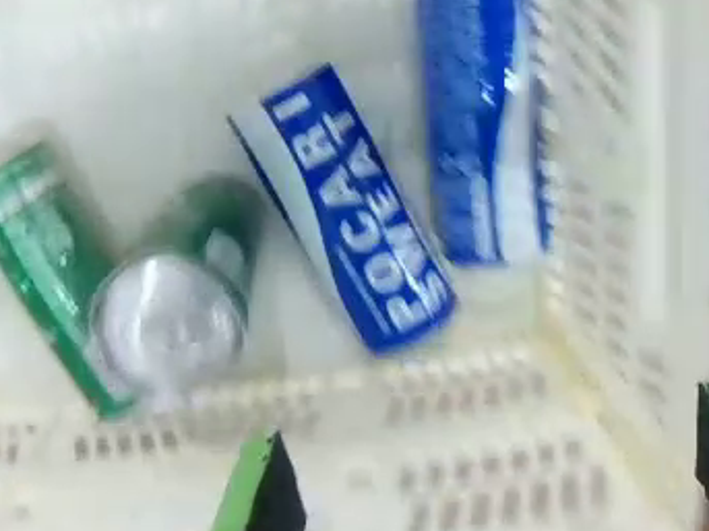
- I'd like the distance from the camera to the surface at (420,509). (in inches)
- around 10.8 in
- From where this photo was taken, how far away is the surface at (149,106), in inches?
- around 13.8 in
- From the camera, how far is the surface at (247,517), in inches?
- around 4.6 in
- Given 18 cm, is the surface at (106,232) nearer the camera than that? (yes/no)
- no
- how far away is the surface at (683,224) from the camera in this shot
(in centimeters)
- around 20.6 cm
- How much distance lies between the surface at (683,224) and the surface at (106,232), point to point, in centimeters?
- around 27.8 cm
